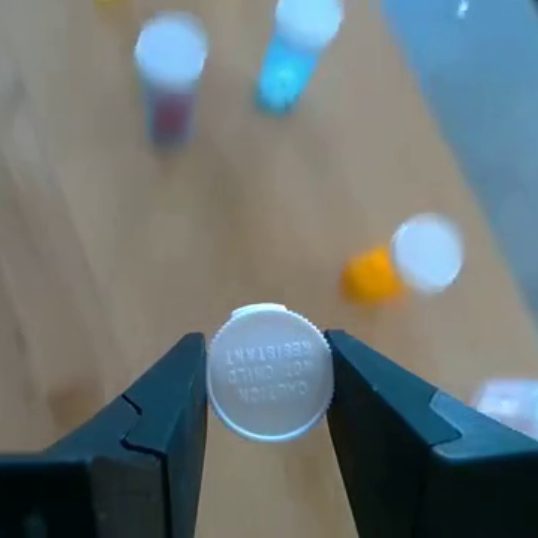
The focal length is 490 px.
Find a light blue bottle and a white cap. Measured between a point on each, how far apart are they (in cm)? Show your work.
Light blue bottle: at (307, 21), depth: about 19.0 cm
White cap: at (267, 357), depth: about 9.4 cm
Difference in the image plane: about 11.7 cm
Depth difference = 19.0 - 9.4 = 9.6 cm
Total distance = sqrt(difference in the image plane^2 + depth difference^2) = sqrt(11.7^2 + 9.6^2) = 15.1 cm
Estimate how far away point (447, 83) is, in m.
1.390
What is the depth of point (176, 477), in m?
0.067
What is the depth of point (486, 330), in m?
0.236
